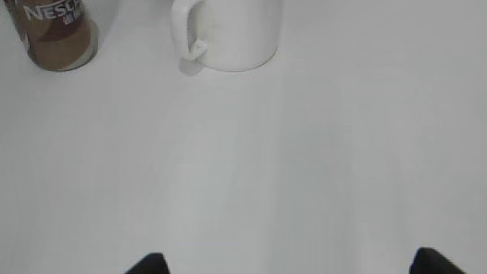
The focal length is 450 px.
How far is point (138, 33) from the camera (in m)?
0.423
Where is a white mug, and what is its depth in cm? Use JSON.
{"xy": [233, 20], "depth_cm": 36.5}
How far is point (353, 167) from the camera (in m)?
0.353
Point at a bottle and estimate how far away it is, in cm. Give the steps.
Location: (58, 34)
Edges: (19, 36), (83, 6)
Apparent size = sqrt((83 - 19)^2 + (36 - 6)^2) = 71 px
Actual size ≈ 5.4 cm
Distance from the camera = focal length * actual size / apparent size = 450 * 5.4 / 71 = 34.2 cm
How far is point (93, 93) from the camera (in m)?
0.376
